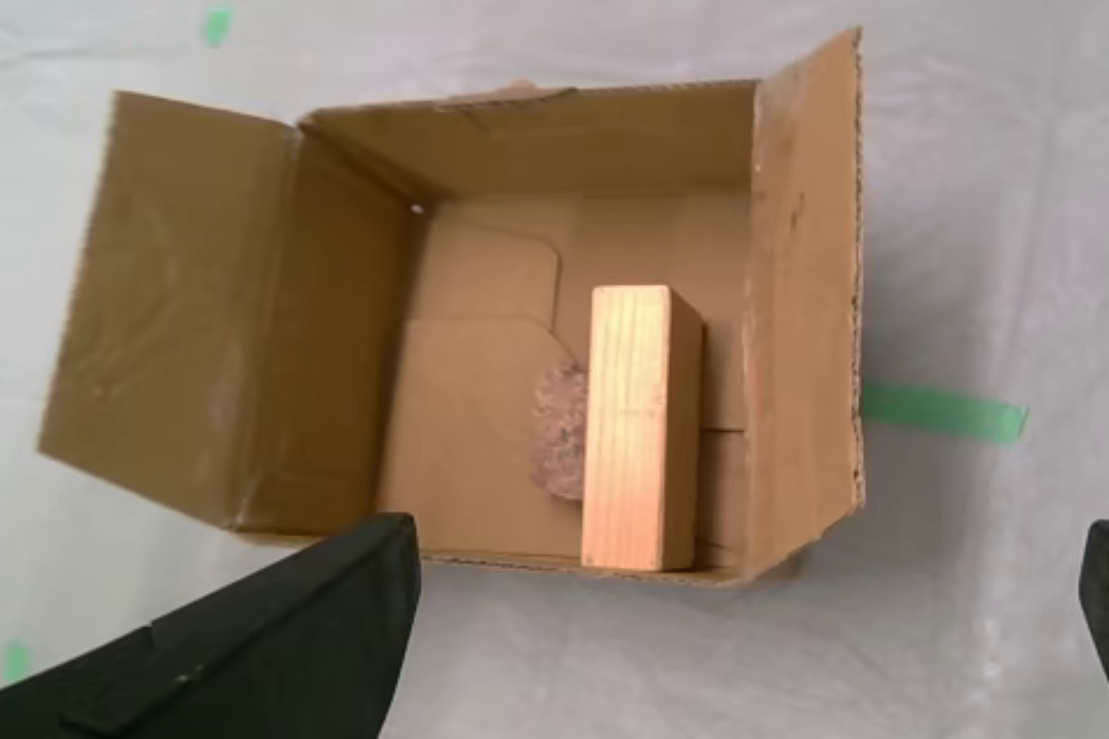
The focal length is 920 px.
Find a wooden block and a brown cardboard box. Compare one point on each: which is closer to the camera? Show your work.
Wooden block: pixel (644, 328), depth: about 38.4 cm
Brown cardboard box: pixel (321, 309), depth: about 42.9 cm
Compare the depths: 38.4 < 42.9
Closer: wooden block
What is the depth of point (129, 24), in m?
0.610
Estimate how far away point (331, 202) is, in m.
0.434
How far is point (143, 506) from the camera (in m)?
0.518
